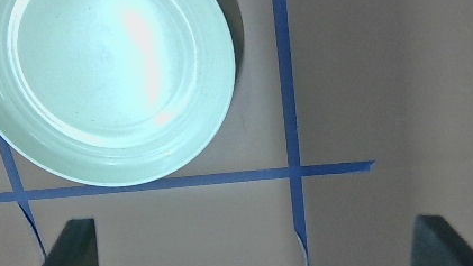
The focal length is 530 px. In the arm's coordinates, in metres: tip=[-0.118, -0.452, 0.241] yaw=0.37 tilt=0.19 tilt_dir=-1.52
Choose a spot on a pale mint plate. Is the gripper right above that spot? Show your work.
Pale mint plate: at (100, 52)
Where the gripper would land: (257, 31)
Offset right in the image: about -0.116 m
Offset up in the image: about -0.014 m
Image right, in the arm's axes = (cos(yaw), sin(yaw)) = (cos(0.37), sin(0.37)) = (0.932, 0.362)
Image up, in the arm's axes = (-sin(yaw), cos(yaw)) = (-0.362, 0.932)
Move = offset right * image right + offset up * image up = -0.116 * (0.932, 0.362) + (-0.014) * (-0.362, 0.932) = (-0.103, -0.055) m
Goal = tip + move = (-0.118, -0.452) + (-0.103, -0.055) = (-0.221, -0.507) m
Length of the move = sqrt((-0.103)^2 + (-0.055)^2) = 0.117 m
Lined up (within 0.02 m)? 0.117 >= 0.02, so no
